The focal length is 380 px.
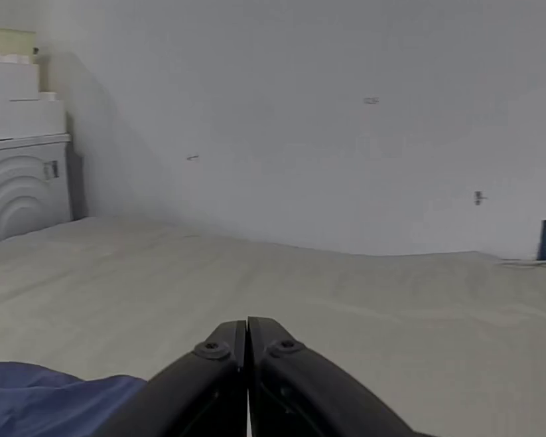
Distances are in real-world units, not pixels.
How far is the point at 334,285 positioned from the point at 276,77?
68.8cm

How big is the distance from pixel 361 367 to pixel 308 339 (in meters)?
0.12

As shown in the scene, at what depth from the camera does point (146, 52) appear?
4.350 feet

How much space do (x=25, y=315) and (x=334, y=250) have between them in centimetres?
91.7

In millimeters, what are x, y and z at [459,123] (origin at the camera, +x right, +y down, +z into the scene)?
(556, -262, 1006)

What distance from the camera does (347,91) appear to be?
43.29 inches

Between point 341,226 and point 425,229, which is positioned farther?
point 341,226

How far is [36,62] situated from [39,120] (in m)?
0.55

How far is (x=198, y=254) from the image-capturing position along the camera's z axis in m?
1.12

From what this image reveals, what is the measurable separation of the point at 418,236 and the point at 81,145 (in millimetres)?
1468

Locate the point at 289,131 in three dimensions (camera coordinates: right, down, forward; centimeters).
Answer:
(5.5, -28.0, 120.0)

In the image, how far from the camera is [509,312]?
0.70m

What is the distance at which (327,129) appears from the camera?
1.15m

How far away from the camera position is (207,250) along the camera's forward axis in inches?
45.04

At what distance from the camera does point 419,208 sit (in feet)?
3.64

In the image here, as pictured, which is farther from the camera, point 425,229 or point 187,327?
point 425,229

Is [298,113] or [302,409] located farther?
[298,113]

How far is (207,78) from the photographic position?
125.8 cm

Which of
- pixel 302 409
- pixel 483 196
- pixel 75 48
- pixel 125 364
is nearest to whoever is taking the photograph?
pixel 302 409

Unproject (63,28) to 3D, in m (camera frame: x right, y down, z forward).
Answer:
(-1.021, -0.892, 1.472)

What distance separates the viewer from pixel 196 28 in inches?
48.19

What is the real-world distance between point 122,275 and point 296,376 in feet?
3.08

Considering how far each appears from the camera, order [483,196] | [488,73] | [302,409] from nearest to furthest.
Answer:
[302,409]
[488,73]
[483,196]
